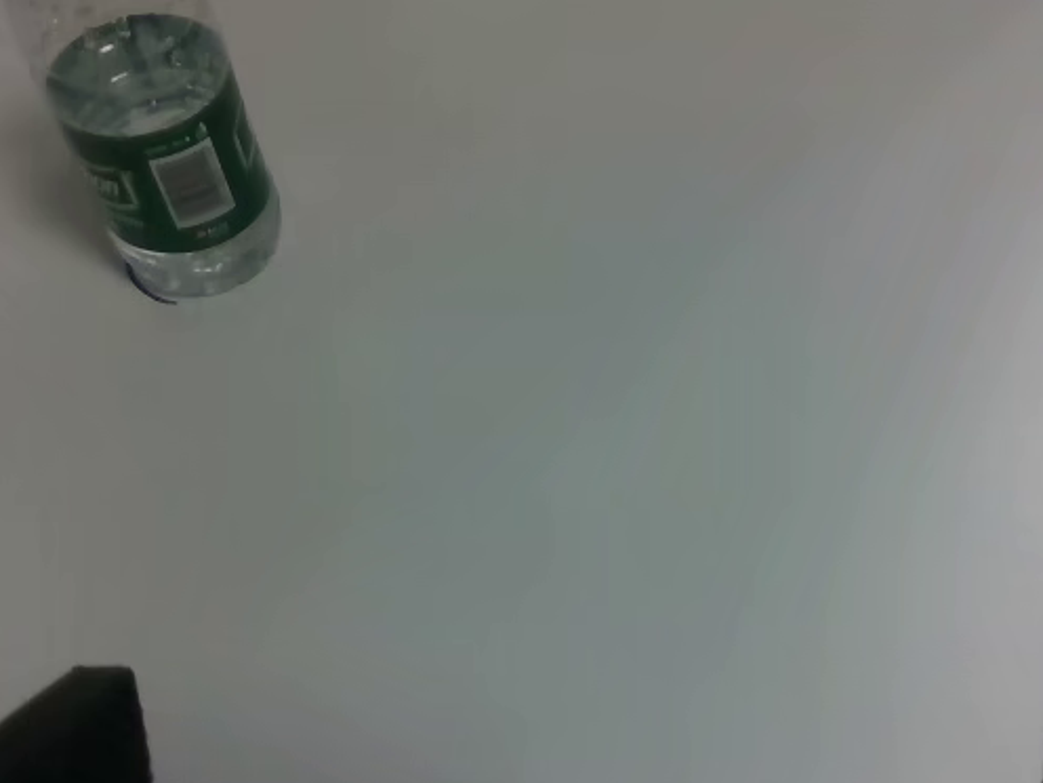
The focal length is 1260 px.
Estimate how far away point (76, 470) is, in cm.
41.6
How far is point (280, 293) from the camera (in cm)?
45.8
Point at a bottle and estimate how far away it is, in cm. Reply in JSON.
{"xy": [116, 30], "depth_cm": 38.4}
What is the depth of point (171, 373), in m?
0.438
